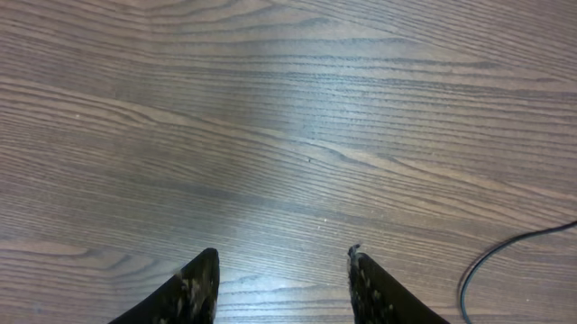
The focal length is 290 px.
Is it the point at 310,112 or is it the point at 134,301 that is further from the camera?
the point at 134,301

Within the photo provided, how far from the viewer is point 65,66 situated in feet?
0.895

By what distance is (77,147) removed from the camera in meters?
0.287

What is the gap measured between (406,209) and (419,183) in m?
0.033

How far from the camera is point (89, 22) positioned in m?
0.267

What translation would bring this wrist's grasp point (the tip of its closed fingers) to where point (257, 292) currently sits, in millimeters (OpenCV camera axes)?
(-36, 115, 238)

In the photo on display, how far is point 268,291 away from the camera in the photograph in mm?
334

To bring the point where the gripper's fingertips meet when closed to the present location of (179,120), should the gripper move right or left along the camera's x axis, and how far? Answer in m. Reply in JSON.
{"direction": "left", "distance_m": 0.108}

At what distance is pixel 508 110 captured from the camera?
1.036 ft

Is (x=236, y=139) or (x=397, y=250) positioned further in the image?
(x=397, y=250)

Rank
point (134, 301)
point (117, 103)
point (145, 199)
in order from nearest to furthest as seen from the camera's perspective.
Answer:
point (117, 103) < point (145, 199) < point (134, 301)

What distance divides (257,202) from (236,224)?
3.3cm

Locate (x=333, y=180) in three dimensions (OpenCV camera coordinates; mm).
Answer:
(47, 19, 315)

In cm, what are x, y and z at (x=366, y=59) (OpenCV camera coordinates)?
(7.8, -10.4, 29.4)

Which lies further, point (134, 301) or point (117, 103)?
point (134, 301)

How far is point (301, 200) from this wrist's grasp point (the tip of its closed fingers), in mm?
222

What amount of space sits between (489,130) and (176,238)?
0.361m

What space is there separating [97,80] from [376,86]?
0.896 feet

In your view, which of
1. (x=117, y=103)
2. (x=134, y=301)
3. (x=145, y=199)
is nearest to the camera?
(x=117, y=103)

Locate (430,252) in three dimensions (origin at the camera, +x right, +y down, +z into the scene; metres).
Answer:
(0.165, 0.105, 0.341)

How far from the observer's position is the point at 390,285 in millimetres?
70

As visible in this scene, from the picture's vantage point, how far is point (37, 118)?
279mm

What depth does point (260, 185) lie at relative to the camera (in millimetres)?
310

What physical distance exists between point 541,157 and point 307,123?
0.271 meters

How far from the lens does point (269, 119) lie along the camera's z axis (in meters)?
0.297

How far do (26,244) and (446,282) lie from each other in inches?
18.50

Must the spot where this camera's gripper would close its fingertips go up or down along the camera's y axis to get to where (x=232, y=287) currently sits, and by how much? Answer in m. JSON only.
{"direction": "down", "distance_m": 0.108}
